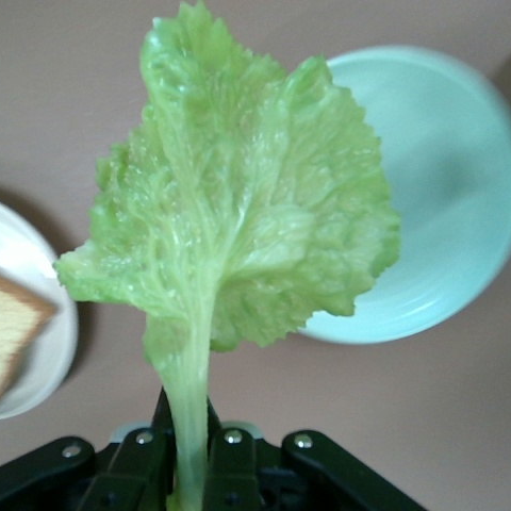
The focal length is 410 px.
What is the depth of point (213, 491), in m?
0.089
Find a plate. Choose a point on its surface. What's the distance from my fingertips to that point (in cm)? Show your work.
Where the fingertips would meet: pixel (189, 407), depth ≈ 16.4 cm
Plate: pixel (454, 146), depth ≈ 28.1 cm
Forward = object depth − fingertip depth = 28.1 − 16.4 = 11.7 cm
Right of the fingertips ≈ 17.4 cm
Down from the fingertips ≈ -13.6 cm
Distance = √(forward² + right² + down²) = √(11.7² + 17.4² + (-13.6)²) = 25.0 cm
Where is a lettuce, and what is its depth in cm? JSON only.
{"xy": [243, 217], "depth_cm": 13.2}
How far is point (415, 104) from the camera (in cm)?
27.5
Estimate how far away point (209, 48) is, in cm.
12.3
